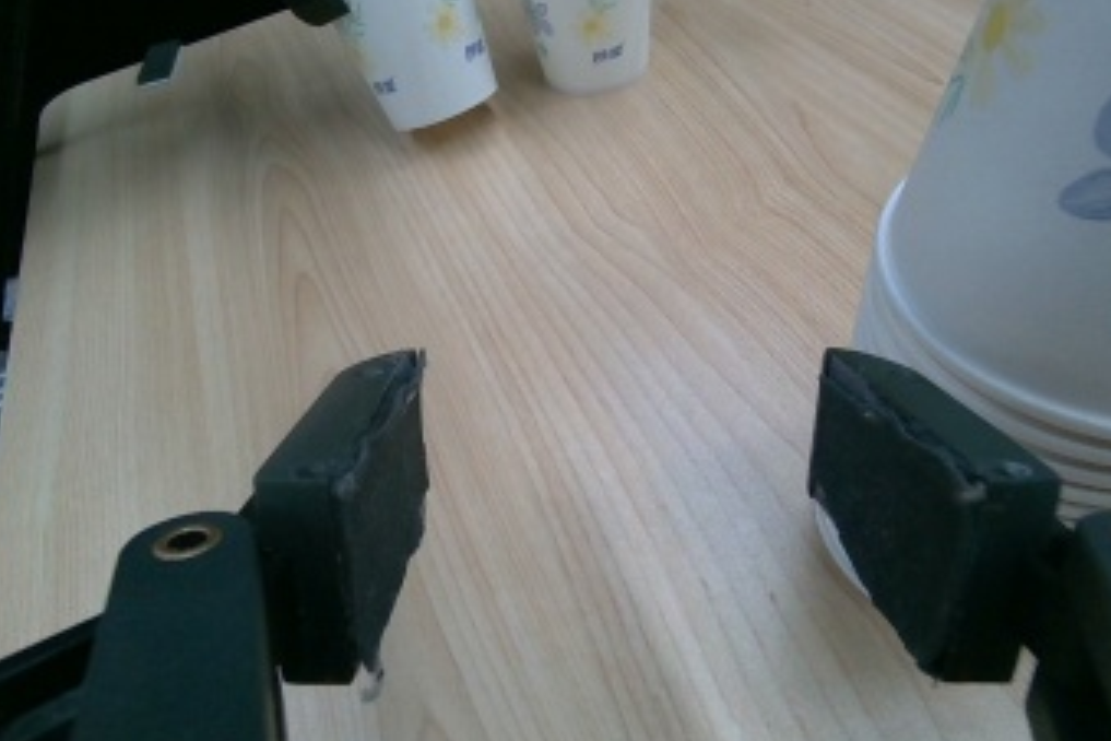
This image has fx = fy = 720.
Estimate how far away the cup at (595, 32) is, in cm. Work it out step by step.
Actual size: about 5.1 cm
Edge pixels: (535, 32), (647, 32)
Apparent size = 647 - 535 = 112 px
Distance from the camera = focal length * actual size / apparent size = 720 * 5.1 / 112 = 32.8 cm
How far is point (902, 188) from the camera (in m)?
0.126
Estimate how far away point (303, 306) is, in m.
0.282
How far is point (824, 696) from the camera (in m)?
0.169
